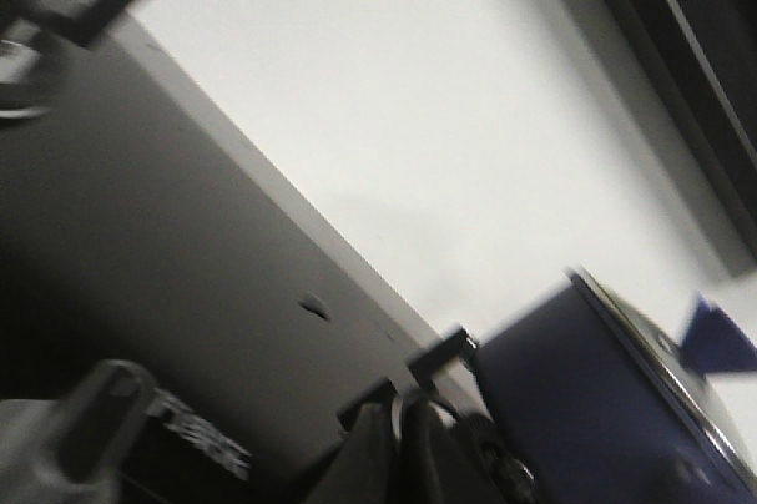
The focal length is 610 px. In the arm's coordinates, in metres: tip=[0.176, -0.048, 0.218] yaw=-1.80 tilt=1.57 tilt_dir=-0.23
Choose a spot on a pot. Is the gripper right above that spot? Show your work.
Pot: at (580, 437)
Spot straight below the gripper: below the image
Error right in the image: about 0.147 m
Error up in the image: about 0.163 m
Image right, in the arm's axes = (cos(yaw), sin(yaw)) = (cos(-1.80), sin(-1.80)) = (-0.227, -0.974)
Image up, in the arm's axes = (-sin(yaw), cos(yaw)) = (0.974, -0.227)
Move = error right * image right + error up * image up = 0.147 * (-0.227, -0.974) + 0.163 * (0.974, -0.227) = (0.125, -0.180) m
New position = tip + move = (0.176, -0.048) + (0.125, -0.180) = (0.301, -0.228) m
Distance to move = sqrt(0.125^2 + (-0.180)^2) = 0.219 m
Lined up (within 0.02 m)? 0.219 >= 0.02, so no
